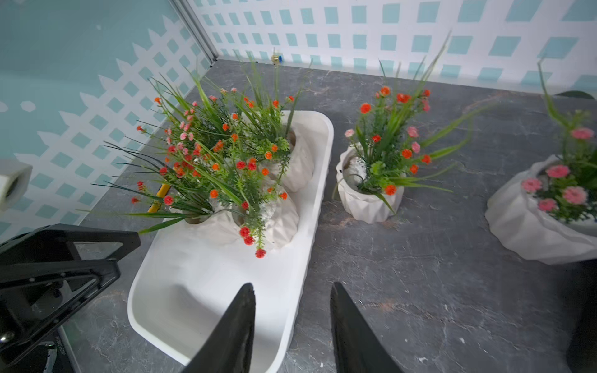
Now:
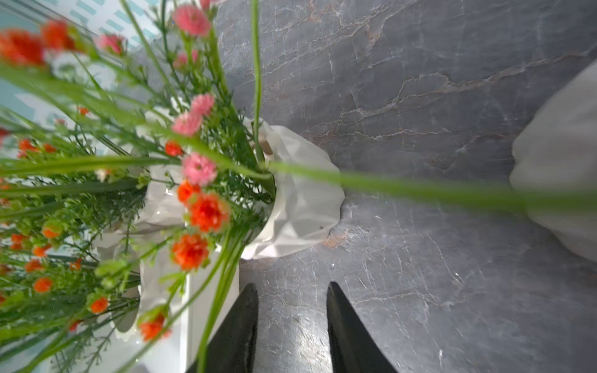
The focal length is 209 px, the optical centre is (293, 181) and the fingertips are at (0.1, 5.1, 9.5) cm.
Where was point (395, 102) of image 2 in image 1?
[436, 166]
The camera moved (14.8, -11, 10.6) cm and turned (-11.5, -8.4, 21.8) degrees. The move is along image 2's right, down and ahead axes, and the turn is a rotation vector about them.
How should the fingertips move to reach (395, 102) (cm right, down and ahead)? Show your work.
In image 1: (436, 166)
Lens distortion: small
Without the rotation = (436, 166) rotated by (11.5, 8.4, -21.8) degrees = (469, 49)
Parallax in x = 469 - 395 = 74 px
Pixels from centre = 469 - 293 = 176 px
Depth = (focal length * move right - pixels from centre * move ahead) / parallax = (209 * 14.8 - 176 * 10.6) / 74 = (3093.2 - 1865.6) / 74 = 1227.6 / 74 = 16.6 cm
Right of the camera ~ 8.0 cm
Down from the camera ~ -5.8 cm
Offset = (right, down, depth) - fingertips = (8.0, -5.8, 16.6) - (0.1, 5.1, 9.5) = (7.9, -10.9, 7.1) cm
Is that point where the fingertips would close? no
